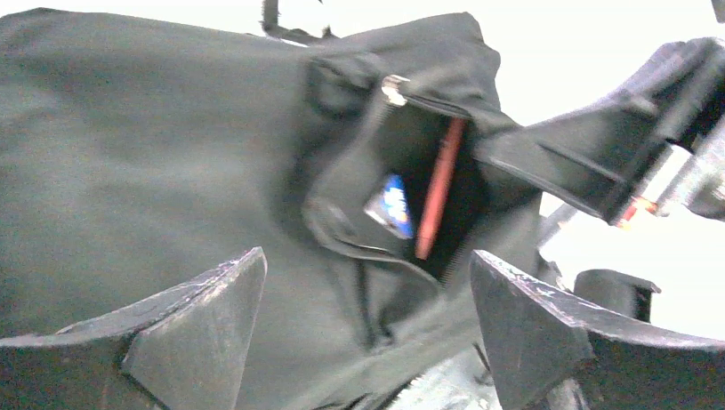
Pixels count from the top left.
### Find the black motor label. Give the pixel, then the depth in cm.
No black motor label visible.

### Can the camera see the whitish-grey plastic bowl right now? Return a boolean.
False

